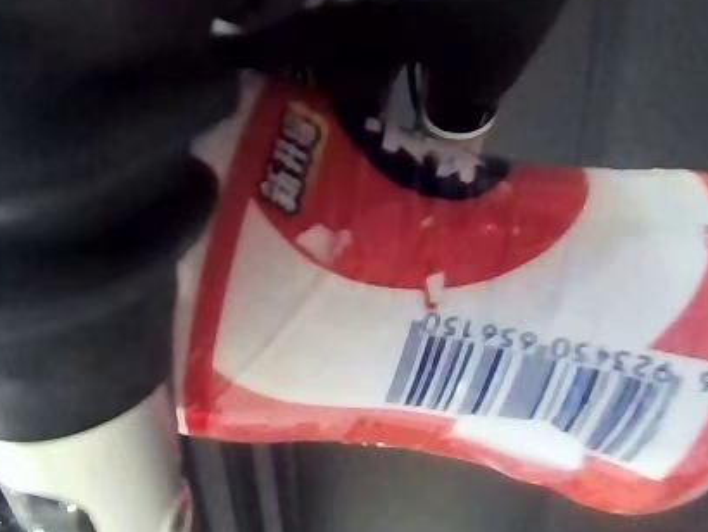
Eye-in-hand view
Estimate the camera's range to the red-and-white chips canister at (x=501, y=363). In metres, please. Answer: about 0.089 metres
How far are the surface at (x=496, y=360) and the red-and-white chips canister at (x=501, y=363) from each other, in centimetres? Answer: about 0.1 centimetres
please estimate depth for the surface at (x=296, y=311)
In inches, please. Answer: about 3.3 inches
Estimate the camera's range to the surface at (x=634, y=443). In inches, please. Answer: about 3.6 inches
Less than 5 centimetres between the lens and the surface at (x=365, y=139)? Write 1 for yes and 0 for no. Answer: 0
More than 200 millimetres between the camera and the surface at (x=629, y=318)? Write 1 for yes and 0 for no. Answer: 0
